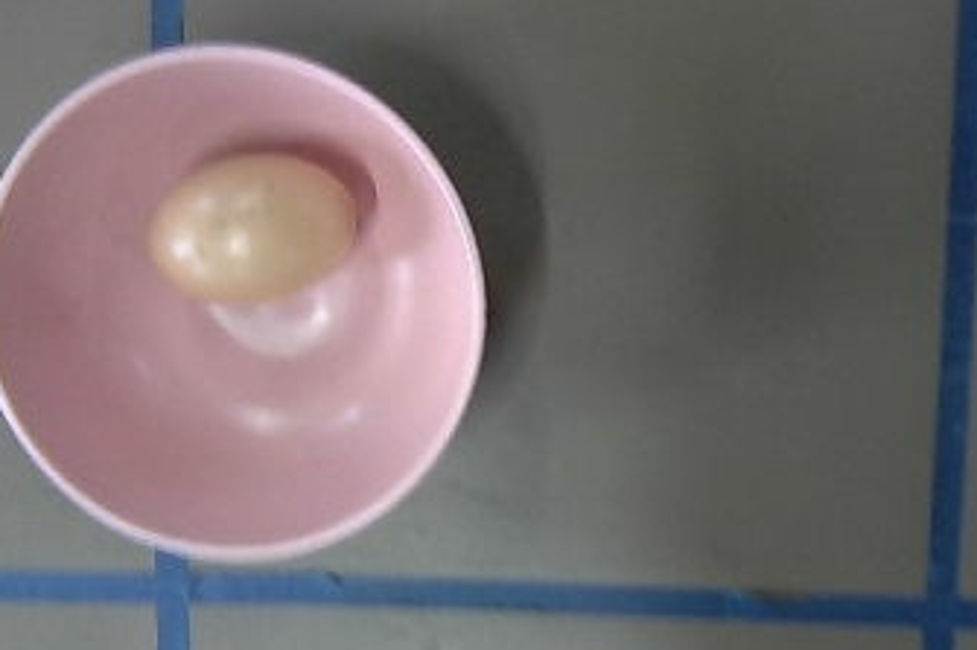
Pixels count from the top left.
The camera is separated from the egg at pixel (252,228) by 38 cm.
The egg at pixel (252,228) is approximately 6 cm in width.
